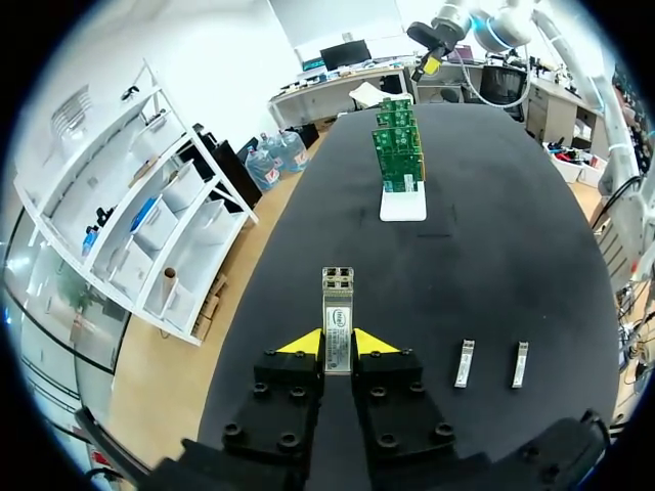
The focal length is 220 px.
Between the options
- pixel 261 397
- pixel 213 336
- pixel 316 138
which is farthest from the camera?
pixel 316 138

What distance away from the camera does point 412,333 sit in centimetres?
23.9

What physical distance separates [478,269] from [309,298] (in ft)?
0.826

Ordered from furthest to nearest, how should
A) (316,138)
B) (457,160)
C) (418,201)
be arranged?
(316,138) → (457,160) → (418,201)

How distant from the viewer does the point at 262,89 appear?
2165 mm

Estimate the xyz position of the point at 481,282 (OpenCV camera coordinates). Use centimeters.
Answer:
(19.6, 4.5, 24.3)

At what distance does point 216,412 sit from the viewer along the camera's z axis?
0.228 m

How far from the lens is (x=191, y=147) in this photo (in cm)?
131.2

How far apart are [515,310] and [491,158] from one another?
365 mm

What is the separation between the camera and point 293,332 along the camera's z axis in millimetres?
289

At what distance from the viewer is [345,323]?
10.4 cm

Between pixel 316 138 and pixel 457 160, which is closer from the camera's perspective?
pixel 457 160

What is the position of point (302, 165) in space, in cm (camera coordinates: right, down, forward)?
(-36.5, -88.6, 210.8)

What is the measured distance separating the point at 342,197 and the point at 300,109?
345.9 centimetres

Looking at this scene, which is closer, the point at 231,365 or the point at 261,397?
the point at 261,397

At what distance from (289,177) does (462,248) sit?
2104 mm

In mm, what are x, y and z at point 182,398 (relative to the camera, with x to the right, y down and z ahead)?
(-1086, 1042, 938)

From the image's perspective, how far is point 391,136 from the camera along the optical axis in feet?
0.869

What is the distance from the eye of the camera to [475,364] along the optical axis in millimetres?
188

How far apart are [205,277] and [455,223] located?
5.017 ft

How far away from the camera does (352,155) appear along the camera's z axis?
533 millimetres

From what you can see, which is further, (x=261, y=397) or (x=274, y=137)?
(x=274, y=137)

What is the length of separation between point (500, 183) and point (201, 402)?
1.739 meters
